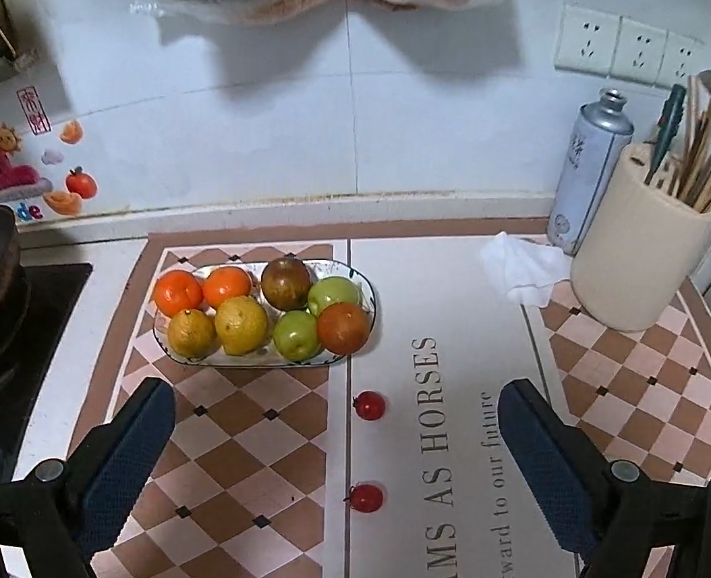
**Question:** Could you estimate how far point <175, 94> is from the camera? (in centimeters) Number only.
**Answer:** 45.1

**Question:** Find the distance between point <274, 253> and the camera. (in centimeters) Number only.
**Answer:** 58.2

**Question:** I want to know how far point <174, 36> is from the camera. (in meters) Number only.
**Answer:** 0.390

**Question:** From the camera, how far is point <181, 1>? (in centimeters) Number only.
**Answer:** 27.0

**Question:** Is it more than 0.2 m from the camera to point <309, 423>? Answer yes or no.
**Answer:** Yes.

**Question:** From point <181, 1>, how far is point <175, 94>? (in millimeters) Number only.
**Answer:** 198

